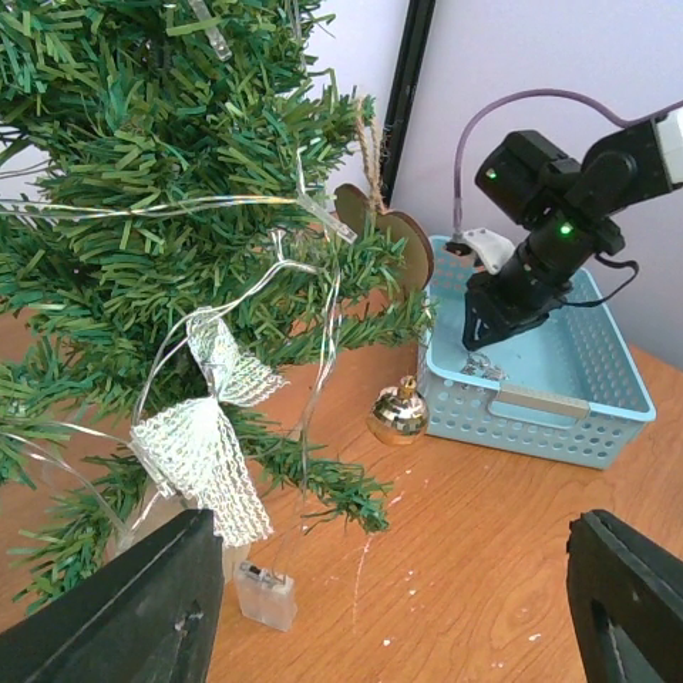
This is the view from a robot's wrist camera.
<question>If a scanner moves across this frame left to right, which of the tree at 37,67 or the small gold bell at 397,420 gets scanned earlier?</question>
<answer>the tree</answer>
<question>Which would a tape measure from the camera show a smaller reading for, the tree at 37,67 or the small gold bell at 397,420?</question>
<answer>the tree</answer>
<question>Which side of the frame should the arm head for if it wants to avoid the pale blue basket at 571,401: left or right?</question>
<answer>left</answer>
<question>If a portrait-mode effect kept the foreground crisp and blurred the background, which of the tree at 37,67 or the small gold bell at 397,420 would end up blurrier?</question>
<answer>the small gold bell</answer>
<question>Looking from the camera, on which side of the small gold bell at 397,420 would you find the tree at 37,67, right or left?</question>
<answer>left</answer>
